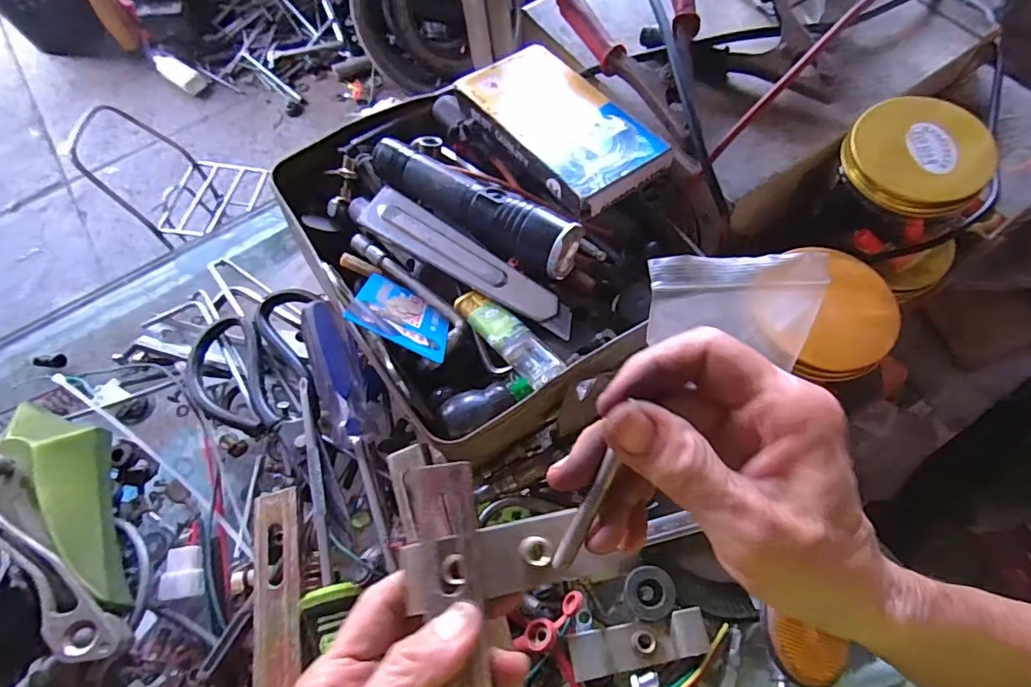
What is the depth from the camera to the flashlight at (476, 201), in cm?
32.3
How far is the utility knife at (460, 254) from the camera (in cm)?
32.5
